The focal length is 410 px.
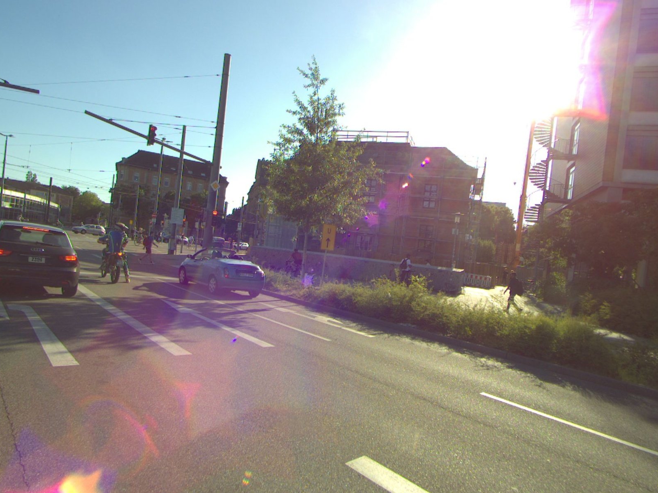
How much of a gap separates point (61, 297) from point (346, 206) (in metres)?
9.28

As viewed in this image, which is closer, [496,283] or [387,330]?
[387,330]

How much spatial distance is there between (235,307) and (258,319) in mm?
1591

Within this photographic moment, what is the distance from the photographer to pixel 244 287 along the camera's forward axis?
12553 mm

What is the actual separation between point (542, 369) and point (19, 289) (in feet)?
36.3

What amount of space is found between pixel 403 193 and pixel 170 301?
33.0 m

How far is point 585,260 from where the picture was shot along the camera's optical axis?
82.1 feet

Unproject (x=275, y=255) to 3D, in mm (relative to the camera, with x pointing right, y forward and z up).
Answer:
(-3652, 27689, -603)

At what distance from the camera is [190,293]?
12122mm

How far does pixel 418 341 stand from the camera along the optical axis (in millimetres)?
9027

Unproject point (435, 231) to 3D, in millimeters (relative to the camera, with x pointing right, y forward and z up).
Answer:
(10768, 41118, 1421)

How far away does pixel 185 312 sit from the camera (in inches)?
344

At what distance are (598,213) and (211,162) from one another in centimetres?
2191

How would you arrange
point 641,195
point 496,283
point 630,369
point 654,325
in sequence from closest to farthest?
point 630,369
point 654,325
point 641,195
point 496,283

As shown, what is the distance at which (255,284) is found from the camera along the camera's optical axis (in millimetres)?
12751

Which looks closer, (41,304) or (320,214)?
(41,304)

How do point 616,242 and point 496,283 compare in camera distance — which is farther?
point 496,283

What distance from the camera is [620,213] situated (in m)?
24.3

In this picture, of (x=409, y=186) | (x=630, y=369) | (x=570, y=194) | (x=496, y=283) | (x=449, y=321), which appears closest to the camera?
(x=630, y=369)

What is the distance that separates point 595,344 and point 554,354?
73 cm

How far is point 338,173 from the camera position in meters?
14.4

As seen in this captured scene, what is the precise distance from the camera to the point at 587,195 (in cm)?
2963

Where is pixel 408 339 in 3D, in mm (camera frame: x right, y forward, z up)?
(1774, 9016, -2002)
